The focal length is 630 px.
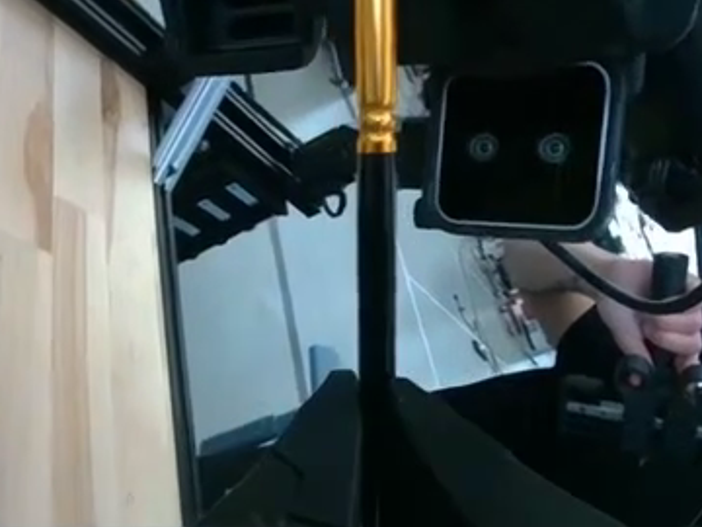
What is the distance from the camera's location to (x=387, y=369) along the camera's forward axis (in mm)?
94

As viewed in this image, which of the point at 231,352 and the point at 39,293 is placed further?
the point at 231,352

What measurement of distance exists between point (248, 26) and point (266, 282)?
224.4cm

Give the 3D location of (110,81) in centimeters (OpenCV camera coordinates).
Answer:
(-19.8, -14.9, 51.0)

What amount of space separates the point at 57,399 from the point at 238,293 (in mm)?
1868

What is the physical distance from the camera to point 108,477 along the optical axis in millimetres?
338

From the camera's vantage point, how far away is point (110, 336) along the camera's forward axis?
0.39m

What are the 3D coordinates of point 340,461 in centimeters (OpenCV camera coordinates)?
(-0.1, 2.3, 7.2)

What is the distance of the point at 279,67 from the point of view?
174 millimetres

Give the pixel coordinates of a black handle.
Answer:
(367, 285)

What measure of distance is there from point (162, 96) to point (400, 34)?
18.48 inches

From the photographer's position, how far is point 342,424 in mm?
84

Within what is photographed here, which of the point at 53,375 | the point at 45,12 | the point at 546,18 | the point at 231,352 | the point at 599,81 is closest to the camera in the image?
the point at 546,18

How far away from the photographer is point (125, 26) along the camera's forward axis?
1.816ft

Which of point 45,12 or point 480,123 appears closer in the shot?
point 480,123

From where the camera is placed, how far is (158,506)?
1.187ft

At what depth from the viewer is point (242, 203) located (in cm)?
71.0
